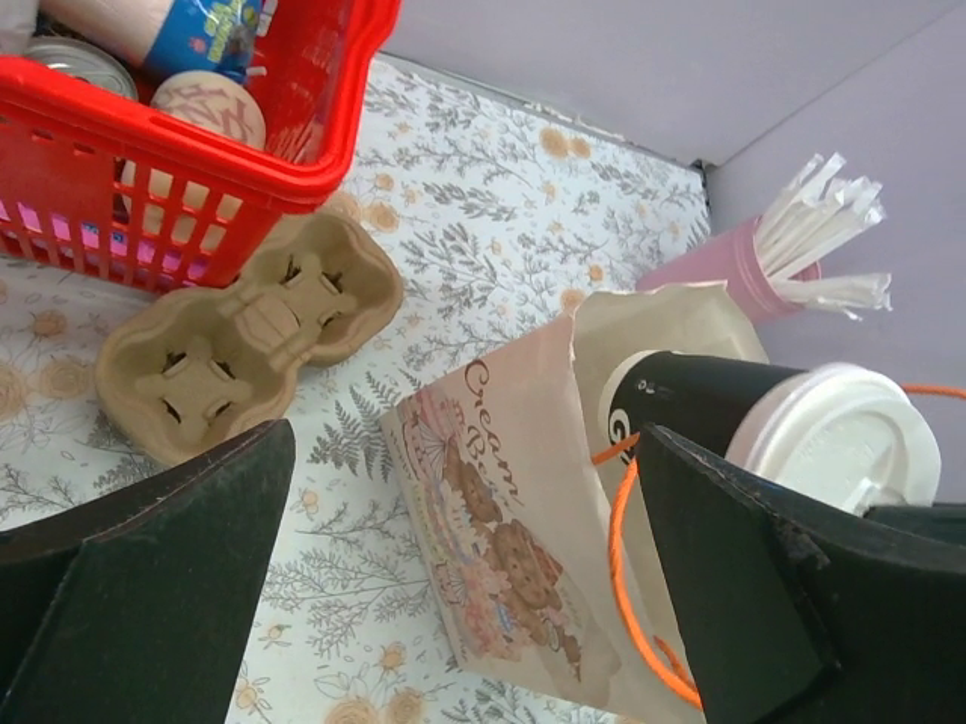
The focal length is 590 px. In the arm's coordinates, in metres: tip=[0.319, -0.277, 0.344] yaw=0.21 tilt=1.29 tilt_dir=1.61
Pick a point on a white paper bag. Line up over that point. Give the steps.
White paper bag: pixel (535, 521)
Spot straight below the gripper: (230, 533)
Error right in the image ≈ 0.115 m
Error up in the image ≈ -0.002 m
Image right, in the arm's axes = (cos(yaw), sin(yaw)) = (cos(0.21), sin(0.21)) = (0.978, 0.208)
Image up, in the arm's axes = (-sin(yaw), cos(yaw)) = (-0.208, 0.978)
Move = error right × image right + error up × image up = 0.115 × (0.978, 0.208) + (-0.002) × (-0.208, 0.978) = (0.113, 0.022) m
New position = tip + move = (0.319, -0.277) + (0.113, 0.022) = (0.432, -0.255) m
Distance to move = √(0.113² + 0.022²) = 0.115 m
Already lined up (within 0.02 m)? 0.115 ≥ 0.02, so no
